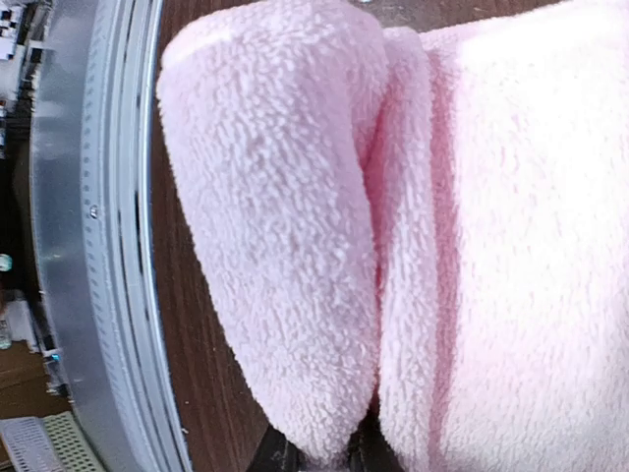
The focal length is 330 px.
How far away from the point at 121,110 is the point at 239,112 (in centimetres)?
17.1

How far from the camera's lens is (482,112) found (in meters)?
0.064

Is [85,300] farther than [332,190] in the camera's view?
Yes

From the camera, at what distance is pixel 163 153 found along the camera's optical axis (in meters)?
0.149

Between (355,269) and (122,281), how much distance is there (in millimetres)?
193

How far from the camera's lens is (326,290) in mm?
63

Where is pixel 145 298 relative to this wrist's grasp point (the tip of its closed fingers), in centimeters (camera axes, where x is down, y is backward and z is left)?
(-1.6, -8.6, 10.5)

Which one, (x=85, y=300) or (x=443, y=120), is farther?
(x=85, y=300)

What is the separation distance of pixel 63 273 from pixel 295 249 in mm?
400

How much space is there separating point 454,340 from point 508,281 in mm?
18

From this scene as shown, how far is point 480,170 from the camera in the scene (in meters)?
0.065

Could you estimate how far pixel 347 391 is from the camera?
66 millimetres

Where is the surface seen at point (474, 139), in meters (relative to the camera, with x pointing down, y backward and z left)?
(-0.021, -0.065, -0.034)

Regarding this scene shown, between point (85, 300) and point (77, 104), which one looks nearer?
point (77, 104)

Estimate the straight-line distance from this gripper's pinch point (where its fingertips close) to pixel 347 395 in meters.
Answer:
0.033

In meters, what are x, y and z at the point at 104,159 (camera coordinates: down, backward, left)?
(-0.051, -0.192, 0.147)

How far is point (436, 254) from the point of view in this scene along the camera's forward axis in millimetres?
69

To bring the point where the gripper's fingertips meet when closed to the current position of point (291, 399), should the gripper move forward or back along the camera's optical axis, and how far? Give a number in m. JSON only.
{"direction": "back", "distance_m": 0.026}

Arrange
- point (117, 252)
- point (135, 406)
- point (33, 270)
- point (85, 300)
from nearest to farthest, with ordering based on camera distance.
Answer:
1. point (117, 252)
2. point (135, 406)
3. point (85, 300)
4. point (33, 270)

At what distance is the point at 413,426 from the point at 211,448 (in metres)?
0.158

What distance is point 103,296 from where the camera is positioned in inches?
8.63

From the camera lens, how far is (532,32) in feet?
0.179

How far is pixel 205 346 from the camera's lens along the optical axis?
14.7 centimetres

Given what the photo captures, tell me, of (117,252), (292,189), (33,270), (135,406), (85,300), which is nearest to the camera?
(292,189)

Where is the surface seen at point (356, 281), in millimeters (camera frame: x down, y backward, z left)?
(9, -65, -7)

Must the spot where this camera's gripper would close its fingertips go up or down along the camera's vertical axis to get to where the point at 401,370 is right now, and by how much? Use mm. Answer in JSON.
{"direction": "up", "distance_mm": 26}

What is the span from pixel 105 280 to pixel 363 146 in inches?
8.87
